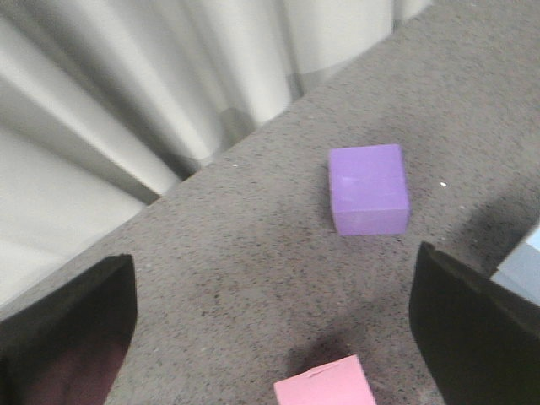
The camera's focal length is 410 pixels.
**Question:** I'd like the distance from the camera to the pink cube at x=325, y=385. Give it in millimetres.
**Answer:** The camera is 276 mm from the pink cube at x=325, y=385.

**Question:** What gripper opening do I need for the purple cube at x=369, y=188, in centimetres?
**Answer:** Just about 6.0 cm.

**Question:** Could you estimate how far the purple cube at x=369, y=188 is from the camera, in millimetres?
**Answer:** 334 mm.

